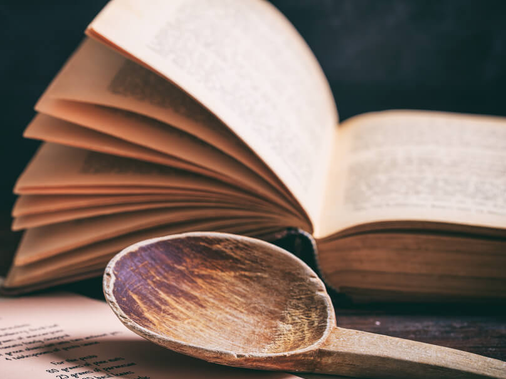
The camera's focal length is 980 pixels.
- depth of the yellowed page at pixel (x=148, y=146)
Tell me briefly.
- The camera sees the yellowed page at pixel (x=148, y=146) at a depth of 0.404 metres.
